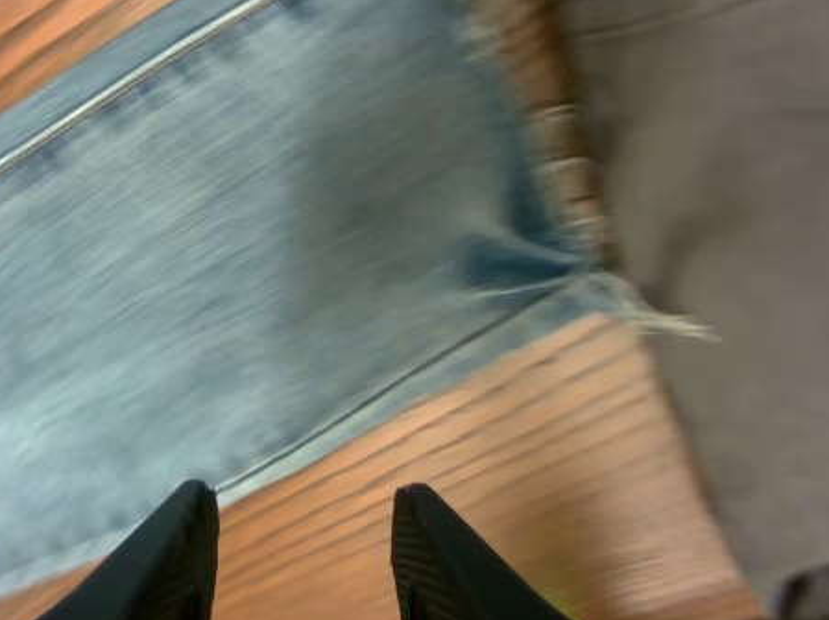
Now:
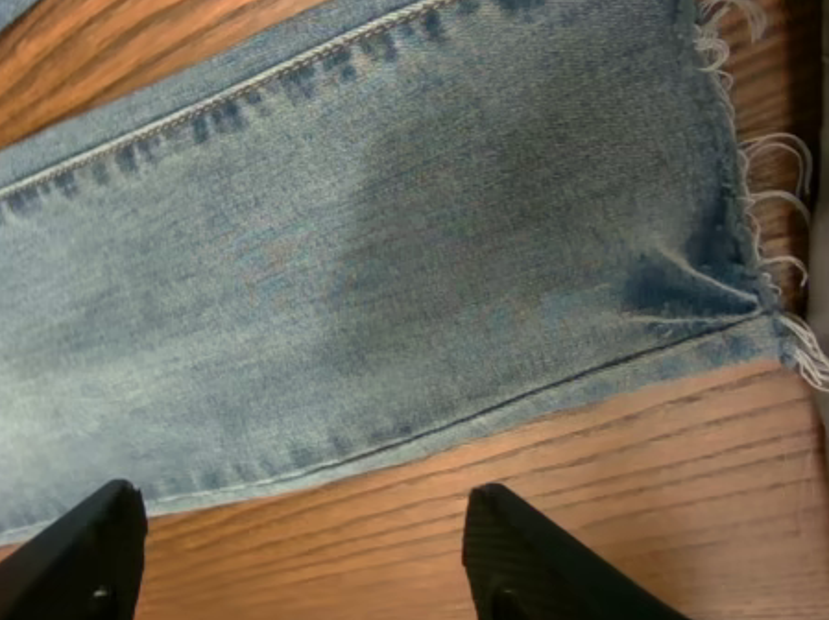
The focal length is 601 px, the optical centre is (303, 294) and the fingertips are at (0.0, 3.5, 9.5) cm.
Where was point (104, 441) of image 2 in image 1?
[2, 502]
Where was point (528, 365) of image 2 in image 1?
[391, 356]
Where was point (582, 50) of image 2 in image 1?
[376, 48]
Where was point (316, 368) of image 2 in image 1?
[196, 390]
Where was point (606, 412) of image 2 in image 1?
[476, 386]
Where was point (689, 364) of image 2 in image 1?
[531, 330]
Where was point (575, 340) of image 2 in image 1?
[427, 324]
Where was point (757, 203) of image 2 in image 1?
[561, 171]
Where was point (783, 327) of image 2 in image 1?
[606, 281]
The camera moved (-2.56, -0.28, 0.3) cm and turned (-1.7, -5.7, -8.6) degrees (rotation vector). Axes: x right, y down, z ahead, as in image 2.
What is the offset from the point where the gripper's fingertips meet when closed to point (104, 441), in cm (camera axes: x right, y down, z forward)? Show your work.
Same point in image 1: (2, 502)
Lens distortion: small
Without the rotation = (2, 502) rotated by (1.7, 5.7, 8.6) degrees = (51, 433)
Disparity in x = 51 − 104 = -53 px
Pixels from centre = 51 − 303 = -252 px
Depth = (focal length × move right − pixels from centre × move ahead) / disparity = (601 × (-2.56) − (-252) × 0.3) / (-53) = (-1538.56 − (-75.6)) / (-53) = -1462.96 / (-53) = 27.6 cm
Right of the camera = (x − centre x) × depth / focal length = (104 − 303) × 27.6 / 601 = -9.1 cm
Down from the camera = (y − centre y) × depth / focal length = (441 − 294) × 27.6 / 601 = 6.8 cm
From the fingertips = (right, down, depth) − fingertips = (-9.1, 6.8, 27.6) − (0.0, 3.5, 9.5) = (-9.1, 3.3, 18.1) cm
Between the fingers? no
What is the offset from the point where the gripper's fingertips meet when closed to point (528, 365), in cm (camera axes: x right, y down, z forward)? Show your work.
Same point in image 1: (391, 356)
Lens distortion: small
Without the rotation = (391, 356) rotated by (1.7, 5.7, 8.6) degrees = (443, 356)
Disparity in x = 443 − 528 = -85 px
Pixels from centre = 443 − 303 = 140 px
Depth = (focal length × move right − pixels from centre × move ahead) / disparity = (601 × (-2.56) − 140 × 0.3) / (-85) = (-1538.56 − 42) / (-85) = -1580.56 / (-85) = 18.6 cm
Right of the camera = (x − centre x) × depth / focal length = (528 − 303) × 18.6 / 601 = 7.0 cm
Down from the camera = (y − centre y) × depth / focal length = (365 − 294) × 18.6 / 601 = 2.2 cm
From the fingertips = (right, down, depth) − fingertips = (7.0, 2.2, 18.6) − (0.0, 3.5, 9.5) = (7.0, -1.3, 9.1) cm
Between the fingers? no
